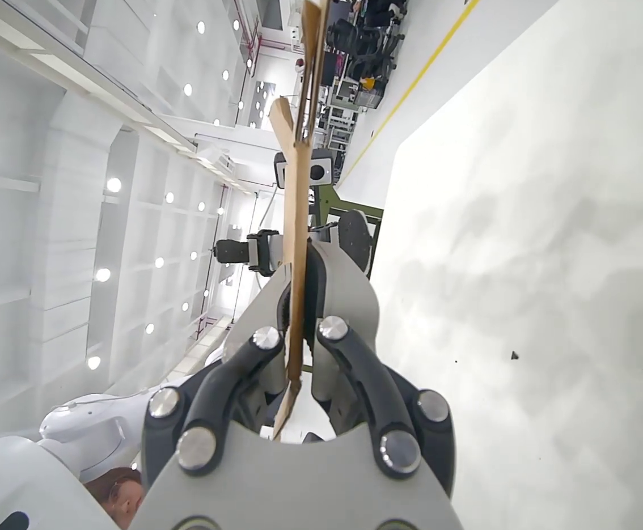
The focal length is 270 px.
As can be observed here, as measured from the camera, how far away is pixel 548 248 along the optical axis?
0.218 meters

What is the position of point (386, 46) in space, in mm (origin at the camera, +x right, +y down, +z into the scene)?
(880, -2956, 3553)

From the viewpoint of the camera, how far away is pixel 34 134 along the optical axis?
118.02 inches

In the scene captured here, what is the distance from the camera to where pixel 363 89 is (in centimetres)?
402.5

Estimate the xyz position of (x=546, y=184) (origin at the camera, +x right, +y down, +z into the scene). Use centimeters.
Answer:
(19.3, -6.9, 22.9)

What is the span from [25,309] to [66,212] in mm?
1406

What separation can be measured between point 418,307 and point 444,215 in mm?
145

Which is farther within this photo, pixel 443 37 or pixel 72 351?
pixel 72 351

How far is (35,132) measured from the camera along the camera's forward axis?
3004 millimetres

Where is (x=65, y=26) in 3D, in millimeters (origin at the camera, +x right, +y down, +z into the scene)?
(-2956, -2778, 2633)

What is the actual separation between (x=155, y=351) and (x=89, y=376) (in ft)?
5.005

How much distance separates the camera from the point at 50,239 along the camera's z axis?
333.7 cm

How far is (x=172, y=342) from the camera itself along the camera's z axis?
614.5 cm

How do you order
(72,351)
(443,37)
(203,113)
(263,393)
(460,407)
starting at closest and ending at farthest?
(263,393) → (460,407) → (443,37) → (72,351) → (203,113)

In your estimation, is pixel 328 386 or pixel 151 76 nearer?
pixel 328 386

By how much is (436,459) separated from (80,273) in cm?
532.1

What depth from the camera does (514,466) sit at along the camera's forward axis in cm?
20.7

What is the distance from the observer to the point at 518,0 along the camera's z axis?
1.160m

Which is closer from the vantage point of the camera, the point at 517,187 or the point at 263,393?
the point at 263,393

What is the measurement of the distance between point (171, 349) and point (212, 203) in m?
3.771

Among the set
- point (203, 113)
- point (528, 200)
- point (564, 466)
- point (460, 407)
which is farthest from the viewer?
point (203, 113)

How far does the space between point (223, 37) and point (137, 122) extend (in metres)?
3.180

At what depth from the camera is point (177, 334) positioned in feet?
20.935
